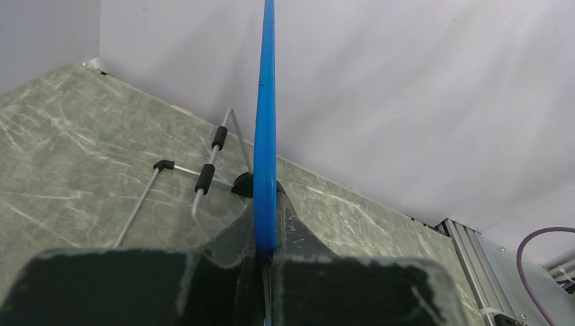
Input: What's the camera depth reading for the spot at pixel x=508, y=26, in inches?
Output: 14.8
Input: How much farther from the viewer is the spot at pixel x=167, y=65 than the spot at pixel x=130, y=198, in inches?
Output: 5.9
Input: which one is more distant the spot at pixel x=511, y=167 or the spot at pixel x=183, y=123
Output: spot at pixel x=511, y=167
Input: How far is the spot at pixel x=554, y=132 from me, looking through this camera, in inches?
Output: 18.0
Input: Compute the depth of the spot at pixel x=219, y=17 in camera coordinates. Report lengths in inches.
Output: 16.3
